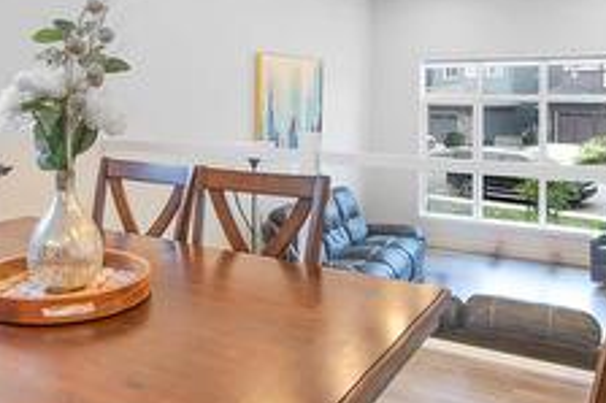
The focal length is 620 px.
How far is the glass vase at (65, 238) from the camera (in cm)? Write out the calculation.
Endpoints: (63, 170), (63, 293)
Physical size ~ 28.2 cm
Size in pixels = 293 - 170 = 123 px
Distance from the camera = focal length * physical size / size in pixels = 620 * 28.2 / 123 = 142.1 cm
